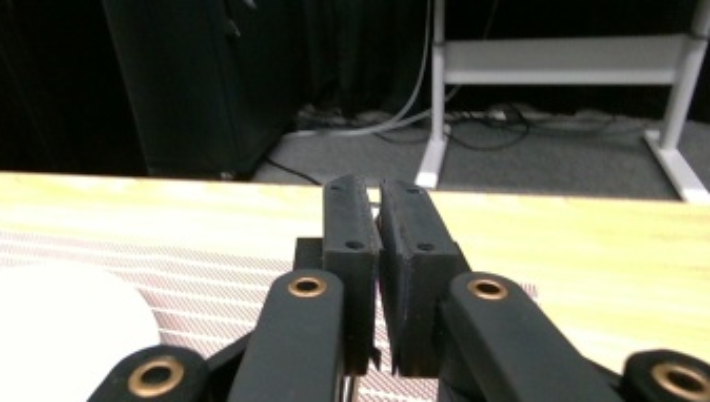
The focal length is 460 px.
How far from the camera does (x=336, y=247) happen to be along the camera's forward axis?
79mm

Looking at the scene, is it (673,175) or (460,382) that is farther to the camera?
(673,175)

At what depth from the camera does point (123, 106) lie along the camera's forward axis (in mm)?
1252

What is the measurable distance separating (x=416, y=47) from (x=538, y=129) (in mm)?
558

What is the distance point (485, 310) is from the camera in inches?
2.63

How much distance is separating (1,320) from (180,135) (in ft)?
4.289

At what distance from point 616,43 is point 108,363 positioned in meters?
1.627

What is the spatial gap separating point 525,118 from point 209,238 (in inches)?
69.05

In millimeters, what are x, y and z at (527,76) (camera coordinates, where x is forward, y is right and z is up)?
(1521, 567, 411)

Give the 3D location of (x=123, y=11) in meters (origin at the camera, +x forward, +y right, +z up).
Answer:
(1.171, -0.620, 0.507)

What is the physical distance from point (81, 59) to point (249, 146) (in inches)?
22.15

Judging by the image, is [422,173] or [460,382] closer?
[460,382]

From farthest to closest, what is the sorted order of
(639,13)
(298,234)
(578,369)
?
(639,13) → (298,234) → (578,369)

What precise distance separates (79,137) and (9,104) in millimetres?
197

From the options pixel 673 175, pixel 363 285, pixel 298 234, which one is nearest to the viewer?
pixel 363 285

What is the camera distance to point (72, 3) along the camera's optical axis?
110.8cm

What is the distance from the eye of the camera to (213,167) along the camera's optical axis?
1.539 meters

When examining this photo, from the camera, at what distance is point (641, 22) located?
1499 millimetres

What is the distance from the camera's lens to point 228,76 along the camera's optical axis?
4.511 feet

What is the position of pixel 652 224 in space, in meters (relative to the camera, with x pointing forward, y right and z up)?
(0.273, 0.172, -0.013)

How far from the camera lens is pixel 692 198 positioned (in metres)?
1.277

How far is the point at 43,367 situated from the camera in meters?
0.214

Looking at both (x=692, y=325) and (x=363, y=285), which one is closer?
(x=363, y=285)
